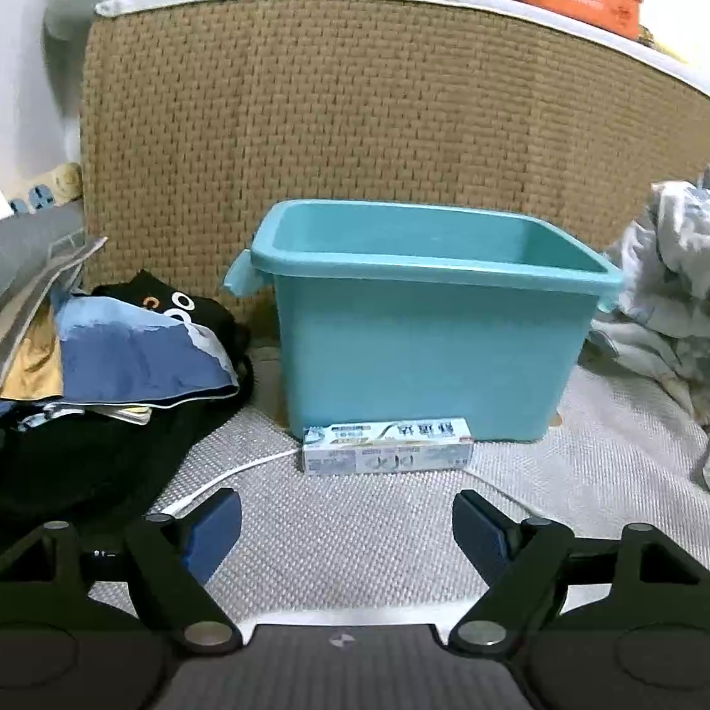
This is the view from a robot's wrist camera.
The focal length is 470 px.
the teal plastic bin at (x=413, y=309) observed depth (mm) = 294
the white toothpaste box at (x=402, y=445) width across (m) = 0.036
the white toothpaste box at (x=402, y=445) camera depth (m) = 0.323
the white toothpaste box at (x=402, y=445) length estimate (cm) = 12.2
